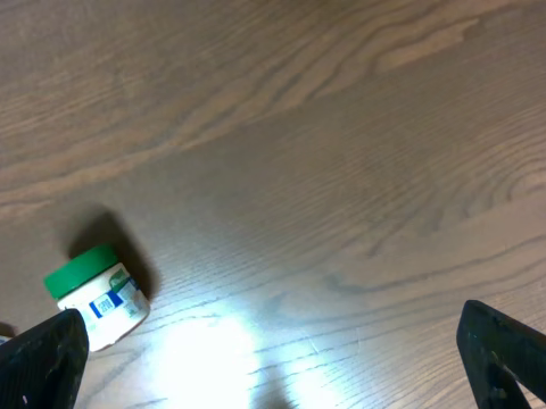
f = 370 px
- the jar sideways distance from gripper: left: 6.0 inches
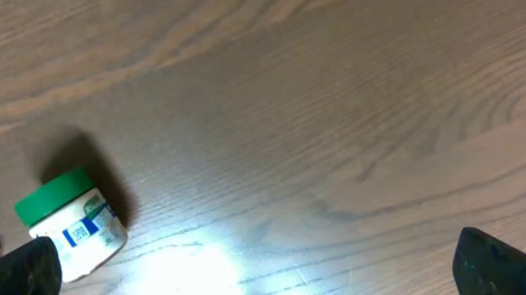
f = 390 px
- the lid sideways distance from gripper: left: 6.3 inches
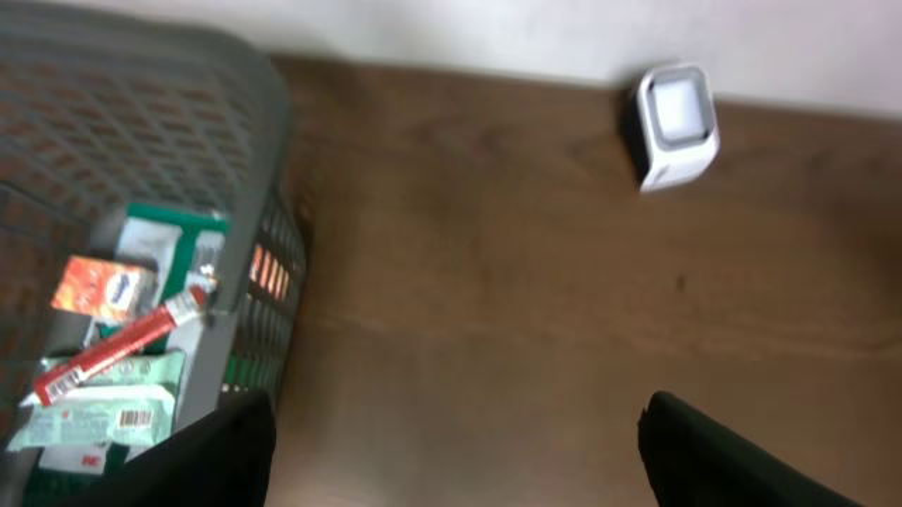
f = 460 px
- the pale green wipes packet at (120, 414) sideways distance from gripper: left: 11.9 inches
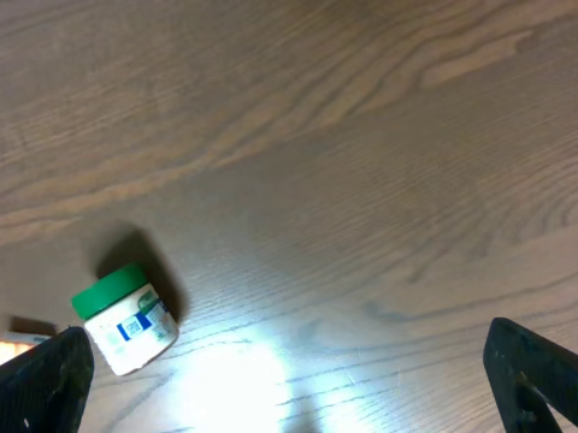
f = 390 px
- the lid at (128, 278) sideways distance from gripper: left: 5.4 inches
